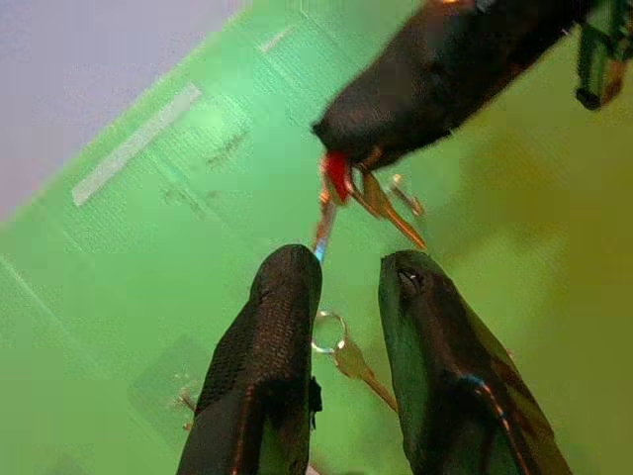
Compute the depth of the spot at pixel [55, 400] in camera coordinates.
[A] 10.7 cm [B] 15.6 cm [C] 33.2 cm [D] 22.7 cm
D
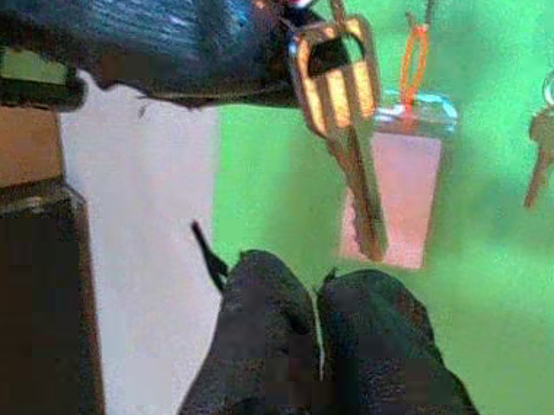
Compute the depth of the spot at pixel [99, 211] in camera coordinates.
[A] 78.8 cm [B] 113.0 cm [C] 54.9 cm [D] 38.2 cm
A
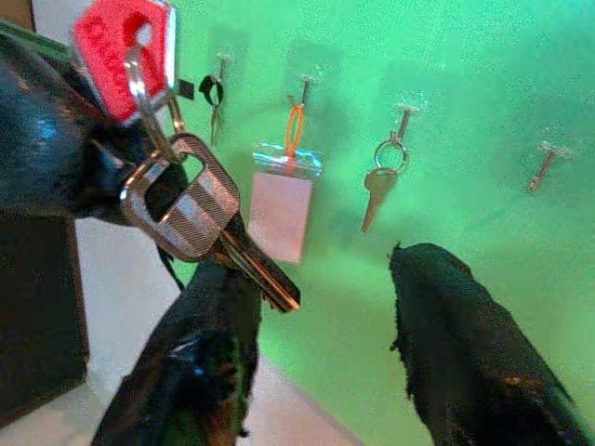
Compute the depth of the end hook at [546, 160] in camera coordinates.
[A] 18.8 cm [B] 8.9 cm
A
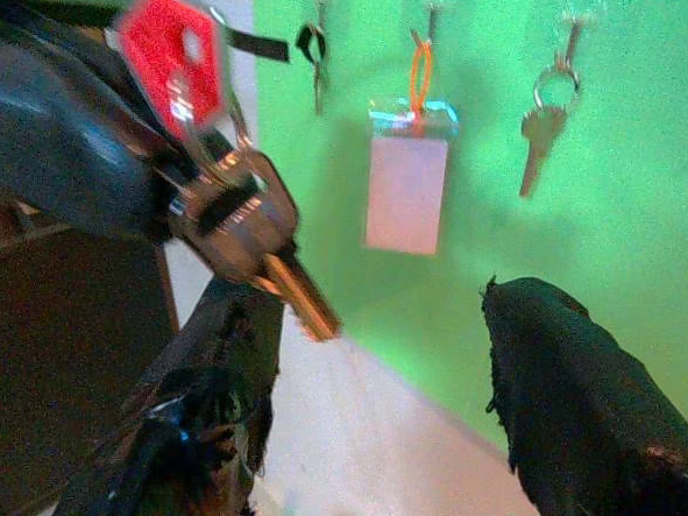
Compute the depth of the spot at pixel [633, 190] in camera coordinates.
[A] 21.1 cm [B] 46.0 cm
A
